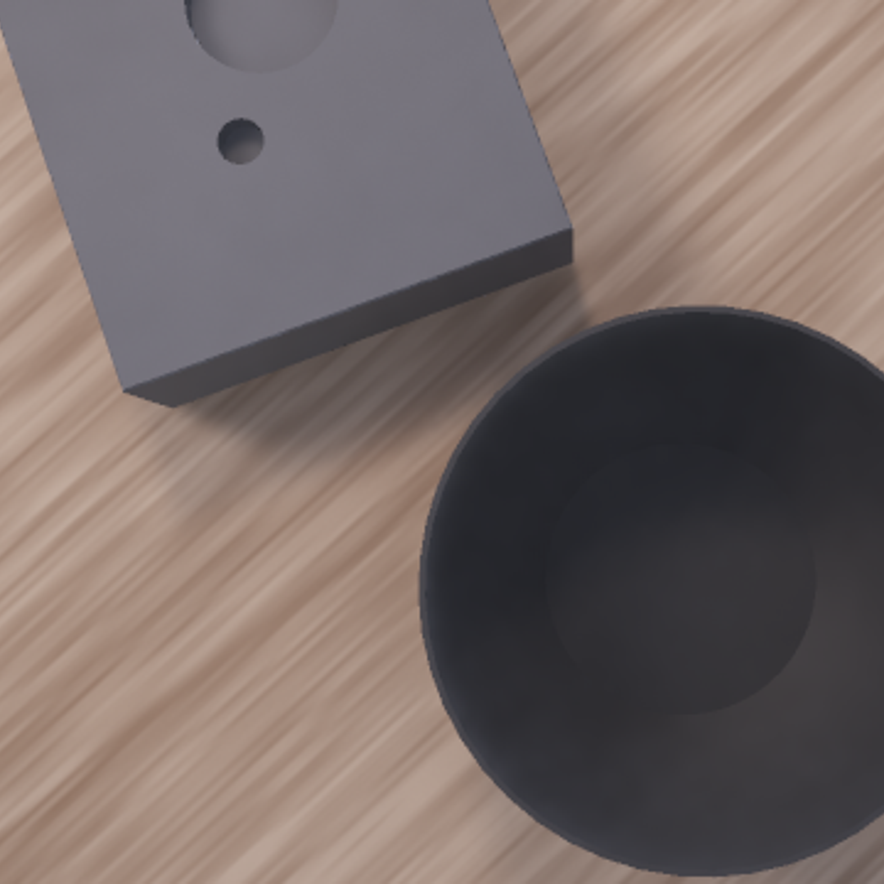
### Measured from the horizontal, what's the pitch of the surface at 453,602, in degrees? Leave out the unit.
71

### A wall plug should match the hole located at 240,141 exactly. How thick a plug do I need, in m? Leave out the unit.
0.010

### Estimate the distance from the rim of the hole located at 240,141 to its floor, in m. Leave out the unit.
0.005

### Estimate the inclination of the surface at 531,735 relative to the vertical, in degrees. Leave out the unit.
29

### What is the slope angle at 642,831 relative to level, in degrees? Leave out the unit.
75

